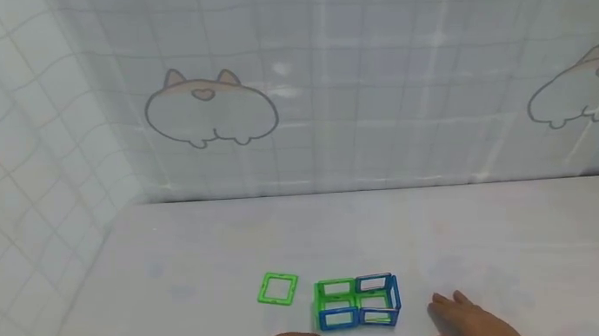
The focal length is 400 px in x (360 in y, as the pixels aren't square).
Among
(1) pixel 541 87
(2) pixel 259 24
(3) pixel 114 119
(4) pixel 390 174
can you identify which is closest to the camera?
(2) pixel 259 24

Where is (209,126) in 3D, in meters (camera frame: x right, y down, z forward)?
(-0.147, -0.077, 0.667)

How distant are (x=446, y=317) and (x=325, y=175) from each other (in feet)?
1.103

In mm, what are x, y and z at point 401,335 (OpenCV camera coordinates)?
(146, 265, 589)

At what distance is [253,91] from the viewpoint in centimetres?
61.1

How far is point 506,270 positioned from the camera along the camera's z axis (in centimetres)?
62.5

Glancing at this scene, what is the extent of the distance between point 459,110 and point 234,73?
36.0 centimetres

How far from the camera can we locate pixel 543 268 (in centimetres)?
61.6

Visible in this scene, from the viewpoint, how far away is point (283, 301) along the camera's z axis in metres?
0.650

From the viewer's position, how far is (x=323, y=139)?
0.692 metres

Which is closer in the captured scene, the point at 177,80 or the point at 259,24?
the point at 259,24

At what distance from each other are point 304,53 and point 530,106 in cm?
37.8

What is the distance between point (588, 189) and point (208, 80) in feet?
2.401

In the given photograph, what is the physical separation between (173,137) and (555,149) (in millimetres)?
682

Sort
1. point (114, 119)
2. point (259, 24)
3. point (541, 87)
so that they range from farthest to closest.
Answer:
point (114, 119) → point (541, 87) → point (259, 24)

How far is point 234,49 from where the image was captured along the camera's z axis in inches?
21.76

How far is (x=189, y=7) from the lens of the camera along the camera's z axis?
505mm

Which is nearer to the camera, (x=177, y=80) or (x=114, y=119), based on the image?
(x=177, y=80)

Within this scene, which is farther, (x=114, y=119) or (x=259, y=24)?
(x=114, y=119)

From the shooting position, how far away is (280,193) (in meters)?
0.837

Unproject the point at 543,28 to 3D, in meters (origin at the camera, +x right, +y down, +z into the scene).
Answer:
(0.333, -0.212, 0.519)

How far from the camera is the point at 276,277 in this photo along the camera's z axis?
677 mm

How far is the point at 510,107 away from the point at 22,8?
70.1cm
